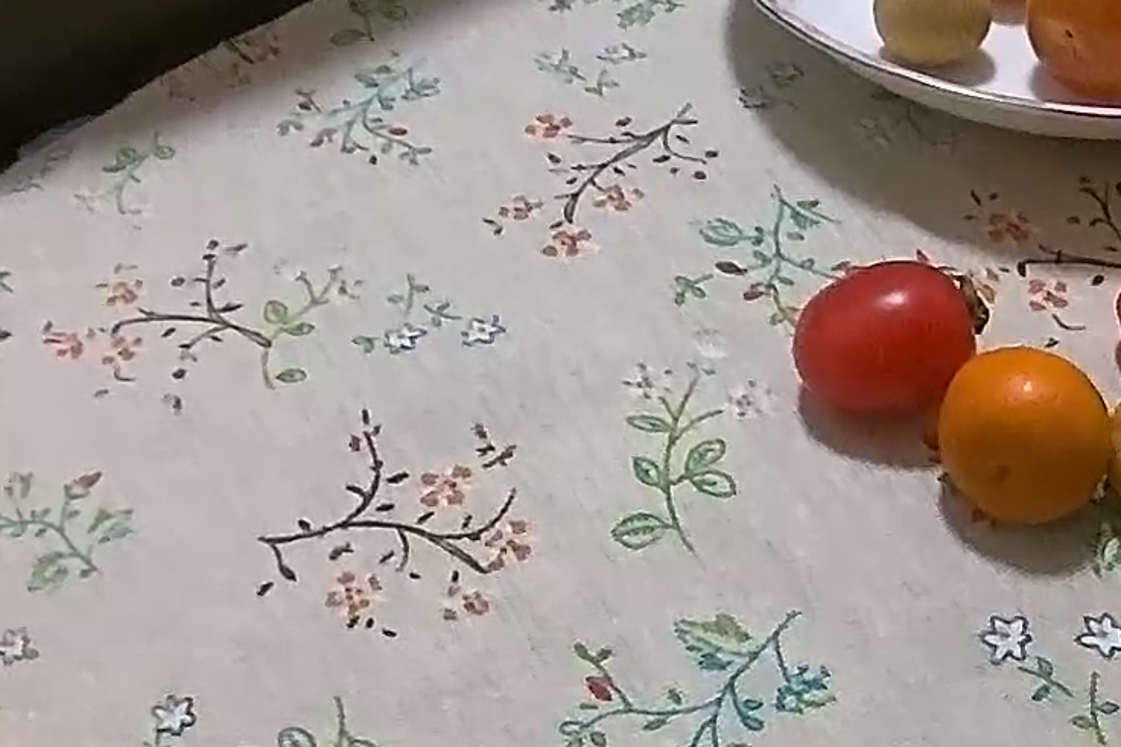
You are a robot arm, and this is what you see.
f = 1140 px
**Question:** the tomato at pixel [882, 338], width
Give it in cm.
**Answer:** 3.5 cm

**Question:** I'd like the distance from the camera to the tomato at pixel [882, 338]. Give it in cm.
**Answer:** 20.3 cm

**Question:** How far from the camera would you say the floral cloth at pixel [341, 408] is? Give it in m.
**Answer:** 0.240 m

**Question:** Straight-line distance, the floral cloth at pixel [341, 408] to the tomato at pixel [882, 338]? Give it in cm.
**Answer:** 11.5 cm

